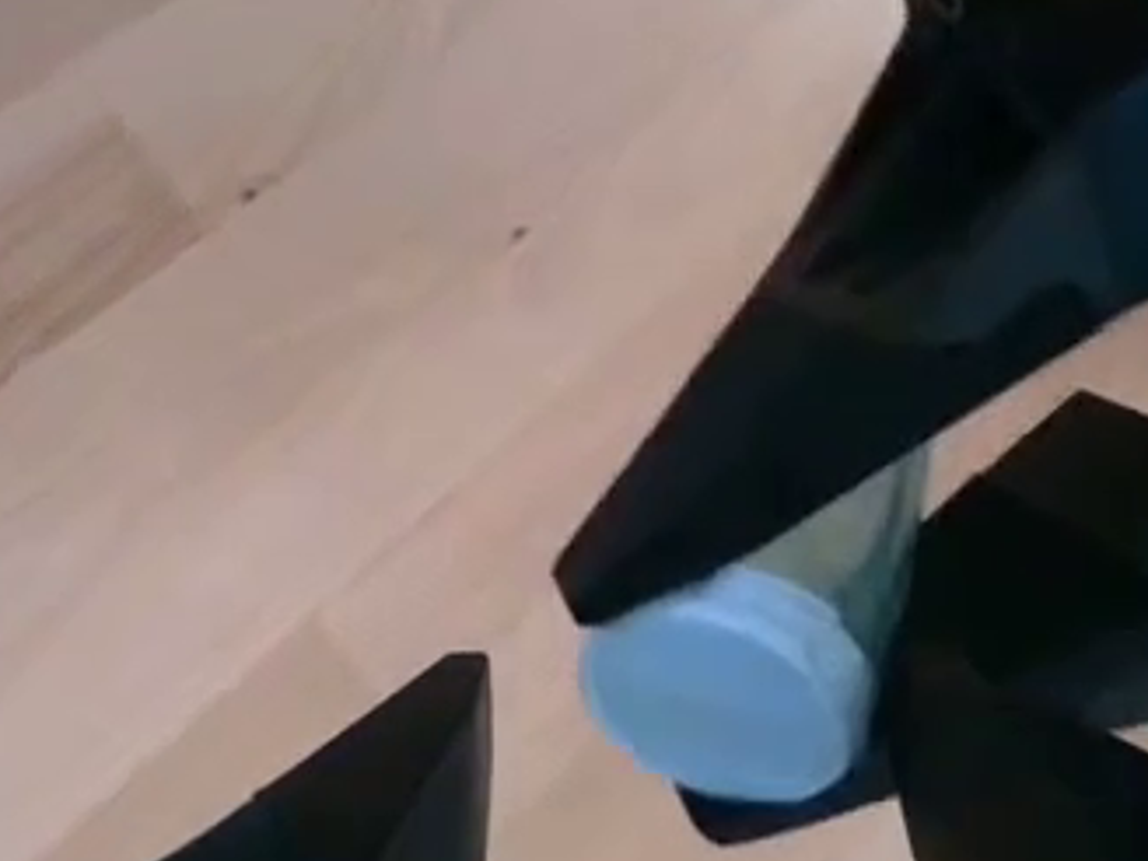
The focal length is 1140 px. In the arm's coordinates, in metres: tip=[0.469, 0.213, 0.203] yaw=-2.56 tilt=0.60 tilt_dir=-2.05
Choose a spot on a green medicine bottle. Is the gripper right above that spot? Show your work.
Green medicine bottle: at (771, 649)
Going straight down, the gripper lands at: (691, 724)
Error right in the picture ≈ 0.002 m
Error up in the picture ≈ 0.008 m
Picture right, in the arm's axes = (cos(yaw), sin(yaw)) = (cos(-2.56), sin(-2.56)) = (-0.836, -0.549)
Picture up, in the arm's axes = (-sin(yaw), cos(yaw)) = (0.549, -0.836)
Move = error right · picture right + error up · picture up = 0.002 · (-0.836, -0.549) + 0.008 · (0.549, -0.836) = (0.003, -0.008) m
Goal = tip + move = (0.469, 0.213) + (0.003, -0.008) = (0.472, 0.205) m
Length of the move = √(0.003² + (-0.008)²) = 0.009 m
Lined up (within 0.02 m)? 0.009 < 0.02, so yes
